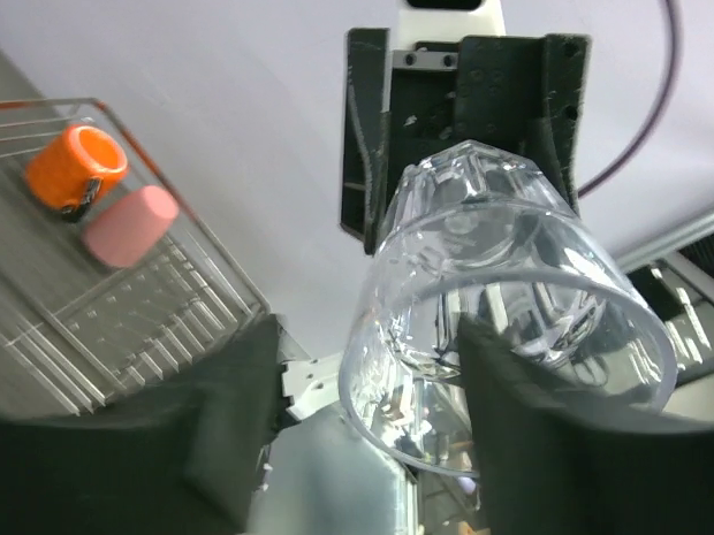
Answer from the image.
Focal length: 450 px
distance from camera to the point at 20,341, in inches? I'd say 19.2 in.
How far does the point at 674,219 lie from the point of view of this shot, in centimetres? The camera is 76.4 cm from the point at 674,219.
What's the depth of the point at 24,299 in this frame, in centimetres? Roughly 51.4 cm from the viewpoint.
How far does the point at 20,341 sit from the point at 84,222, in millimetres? 212 mm or so.
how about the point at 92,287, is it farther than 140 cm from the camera nope
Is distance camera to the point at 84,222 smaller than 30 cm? nope
